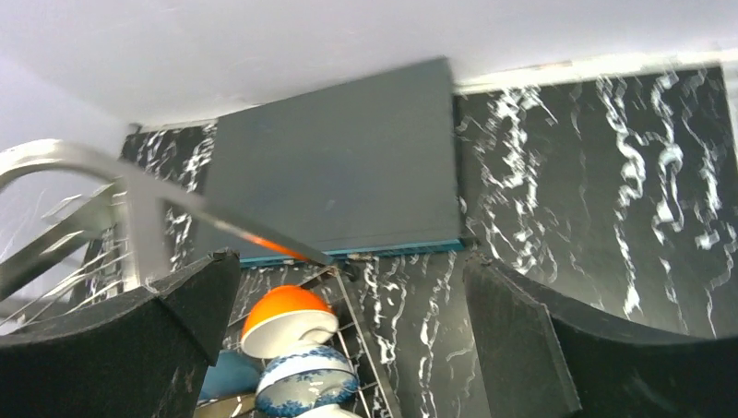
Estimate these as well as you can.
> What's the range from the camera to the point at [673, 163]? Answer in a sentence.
The point at [673, 163] is at a depth of 473 millimetres.
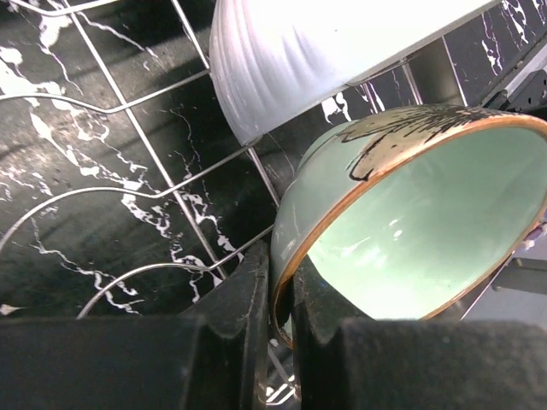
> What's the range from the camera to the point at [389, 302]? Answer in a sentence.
The point at [389, 302] is at a depth of 166 millimetres.
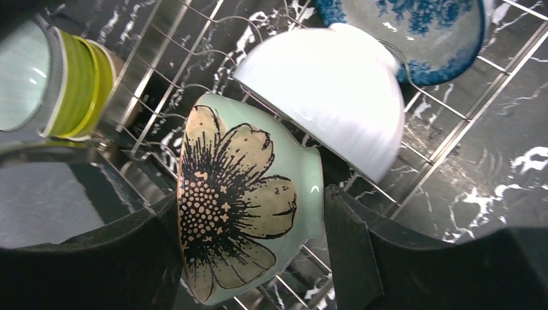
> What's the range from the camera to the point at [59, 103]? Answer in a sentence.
The point at [59, 103] is at a depth of 264 millimetres.
